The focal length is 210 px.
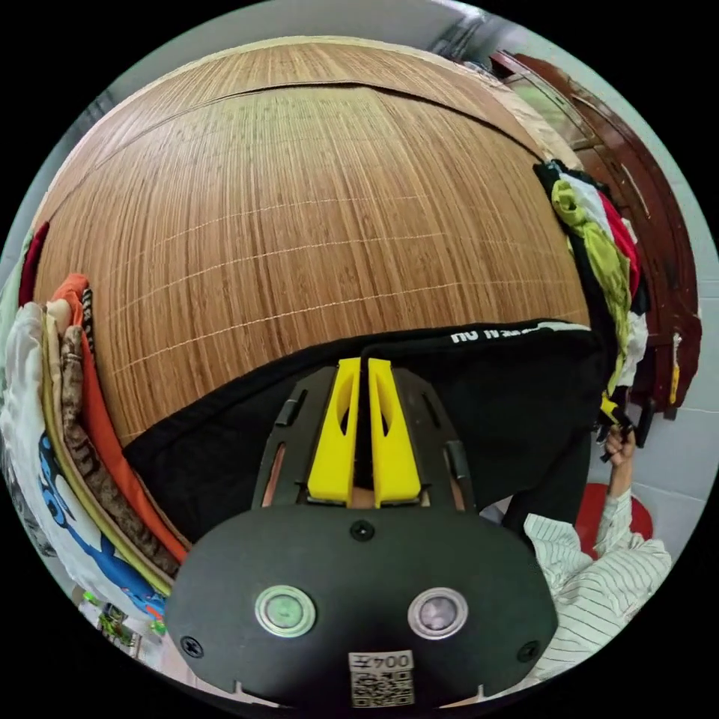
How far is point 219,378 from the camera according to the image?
0.161 meters

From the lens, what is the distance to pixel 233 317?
0.163 meters

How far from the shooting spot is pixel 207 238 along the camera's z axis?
15.0 cm

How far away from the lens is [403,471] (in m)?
0.068

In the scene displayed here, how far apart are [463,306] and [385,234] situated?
0.118 meters

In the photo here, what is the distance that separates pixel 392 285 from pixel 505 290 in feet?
0.574

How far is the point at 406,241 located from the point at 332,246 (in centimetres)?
8.1

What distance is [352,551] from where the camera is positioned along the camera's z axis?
41 millimetres

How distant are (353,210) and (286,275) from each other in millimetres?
100

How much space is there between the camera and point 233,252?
158 millimetres

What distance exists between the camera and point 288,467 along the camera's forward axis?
66 millimetres

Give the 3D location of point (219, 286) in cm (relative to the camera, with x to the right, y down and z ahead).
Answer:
(-12.8, -7.2, 15.8)

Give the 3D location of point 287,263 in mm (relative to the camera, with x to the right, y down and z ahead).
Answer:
(-67, -94, 173)

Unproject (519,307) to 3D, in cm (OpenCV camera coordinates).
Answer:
(23.0, -8.6, 25.1)

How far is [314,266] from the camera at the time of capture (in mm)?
179

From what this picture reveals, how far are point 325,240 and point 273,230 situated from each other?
0.051 meters

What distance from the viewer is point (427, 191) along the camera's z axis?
0.678 feet

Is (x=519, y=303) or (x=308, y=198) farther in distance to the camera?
(x=519, y=303)

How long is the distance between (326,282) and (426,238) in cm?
12.7

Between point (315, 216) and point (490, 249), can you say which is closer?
point (315, 216)
